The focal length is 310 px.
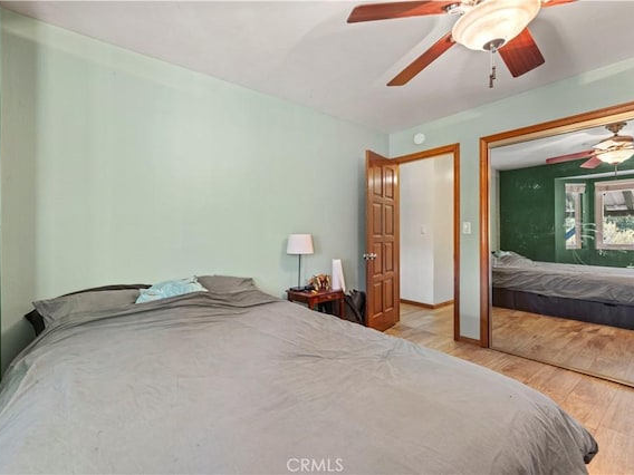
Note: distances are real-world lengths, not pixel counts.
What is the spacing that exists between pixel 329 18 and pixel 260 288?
213 centimetres

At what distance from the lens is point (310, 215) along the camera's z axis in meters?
3.23

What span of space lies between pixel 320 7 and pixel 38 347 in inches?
89.4

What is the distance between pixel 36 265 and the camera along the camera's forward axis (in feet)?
6.17

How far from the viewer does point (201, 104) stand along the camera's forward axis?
251 centimetres

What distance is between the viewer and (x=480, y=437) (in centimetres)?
82

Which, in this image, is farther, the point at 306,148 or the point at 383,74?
the point at 306,148

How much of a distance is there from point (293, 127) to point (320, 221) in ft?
3.26

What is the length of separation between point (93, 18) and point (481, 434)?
2817 mm

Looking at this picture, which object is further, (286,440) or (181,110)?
(181,110)

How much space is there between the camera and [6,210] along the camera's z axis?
1.80m

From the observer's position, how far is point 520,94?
288cm

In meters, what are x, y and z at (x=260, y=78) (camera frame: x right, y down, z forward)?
(-0.48, -1.34, 2.59)

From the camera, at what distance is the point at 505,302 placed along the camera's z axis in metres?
3.25

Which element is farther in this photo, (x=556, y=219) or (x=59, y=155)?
(x=556, y=219)

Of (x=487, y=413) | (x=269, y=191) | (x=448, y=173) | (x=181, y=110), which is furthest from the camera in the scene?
(x=448, y=173)

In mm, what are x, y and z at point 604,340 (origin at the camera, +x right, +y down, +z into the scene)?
(2578, 926, 2808)

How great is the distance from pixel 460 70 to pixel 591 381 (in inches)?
102

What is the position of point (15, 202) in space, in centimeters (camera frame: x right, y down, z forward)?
(-180, -21, 183)

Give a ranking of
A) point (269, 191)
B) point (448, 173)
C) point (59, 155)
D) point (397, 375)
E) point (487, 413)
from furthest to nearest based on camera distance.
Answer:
point (448, 173)
point (269, 191)
point (59, 155)
point (397, 375)
point (487, 413)

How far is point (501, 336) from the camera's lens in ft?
10.2

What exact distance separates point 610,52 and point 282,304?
293 centimetres

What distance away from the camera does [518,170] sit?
3166mm
